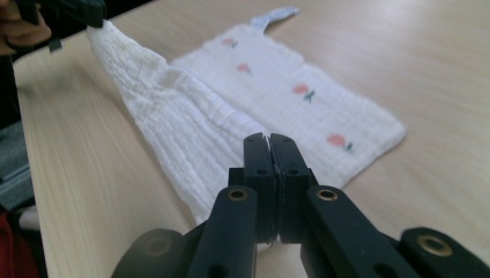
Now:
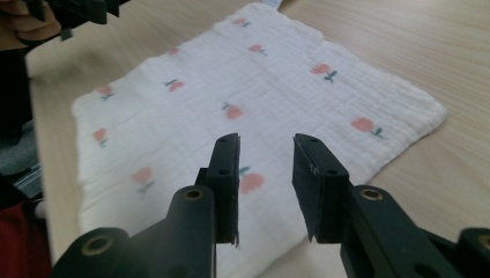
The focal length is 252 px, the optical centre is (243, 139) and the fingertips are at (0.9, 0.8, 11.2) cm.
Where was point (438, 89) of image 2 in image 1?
[400, 111]
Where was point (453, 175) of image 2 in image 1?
[410, 185]
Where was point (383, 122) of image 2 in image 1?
[353, 138]
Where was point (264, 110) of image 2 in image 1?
[250, 125]
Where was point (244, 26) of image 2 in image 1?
[232, 46]
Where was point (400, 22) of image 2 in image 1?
[371, 50]
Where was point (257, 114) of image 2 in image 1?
[244, 128]
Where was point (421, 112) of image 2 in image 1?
[386, 130]
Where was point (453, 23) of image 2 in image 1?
[413, 53]
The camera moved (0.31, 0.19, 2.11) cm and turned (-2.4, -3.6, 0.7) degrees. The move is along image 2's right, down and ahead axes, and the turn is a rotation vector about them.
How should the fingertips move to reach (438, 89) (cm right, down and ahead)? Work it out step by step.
Same point in image 1: (400, 111)
Lens distortion: small
Without the rotation = (400, 111) rotated by (2.4, 3.6, -0.7) degrees = (423, 97)
Parallax in x = 423 - 438 = -15 px
Pixels from centre = 423 - 243 = 180 px
Depth = (focal length * move right - pixels from centre * move ahead) / parallax = (252 * 0.31 - 180 * 2.11) / (-15) = (78.12 - 379.8) / (-15) = -301.68 / (-15) = 20.1 cm
Right of the camera = (x - centre x) * depth / focal length = (438 - 243) * 20.1 / 252 = 15.6 cm
Down from the camera = (y - centre y) * depth / focal length = (89 - 139) * 20.1 / 252 = -4.0 cm
Offset = (right, down, depth) - fingertips = (15.6, -4.0, 20.1) - (0.9, 0.8, 11.2) = (14.7, -4.8, 8.9) cm
Would closing now pinch that exact spot? no
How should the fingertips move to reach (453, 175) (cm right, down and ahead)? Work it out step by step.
Same point in image 1: (410, 185)
Lens distortion: small
Without the rotation = (410, 185) rotated by (2.4, 3.6, -0.7) degrees = (433, 174)
Parallax in x = 433 - 453 = -20 px
Pixels from centre = 433 - 243 = 190 px
Depth = (focal length * move right - pixels from centre * move ahead) / parallax = (252 * 0.31 - 190 * 2.11) / (-20) = (78.12 - 400.9) / (-20) = -322.78 / (-20) = 16.1 cm
Right of the camera: about 13.6 cm
Down from the camera: about 2.3 cm
Offset = (right, down, depth) - fingertips = (13.6, 2.3, 16.1) - (0.9, 0.8, 11.2) = (12.7, 1.5, 4.9) cm
Would closing now pinch that exact spot? no
